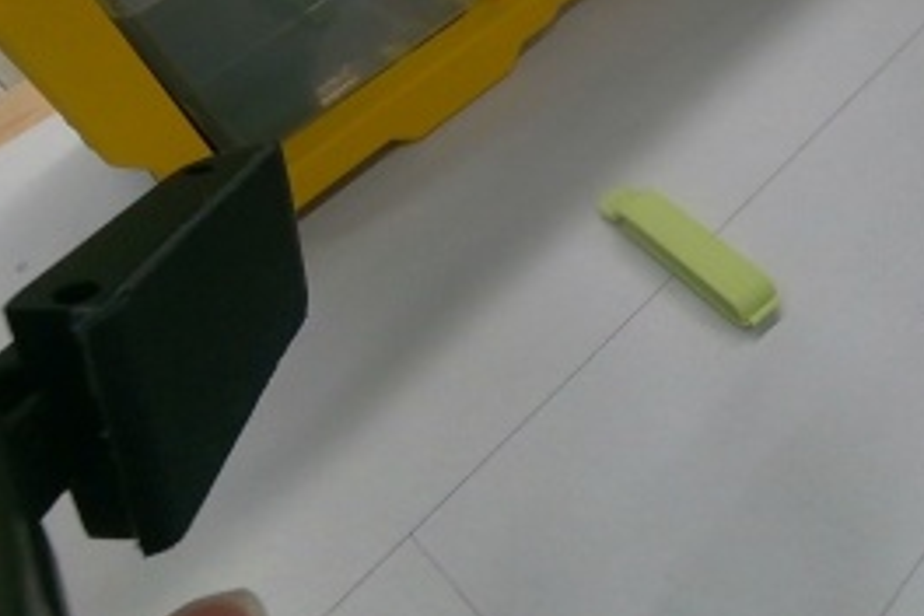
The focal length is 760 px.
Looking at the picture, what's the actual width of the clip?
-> 16 mm
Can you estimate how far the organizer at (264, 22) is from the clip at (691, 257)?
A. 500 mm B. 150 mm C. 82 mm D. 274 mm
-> B
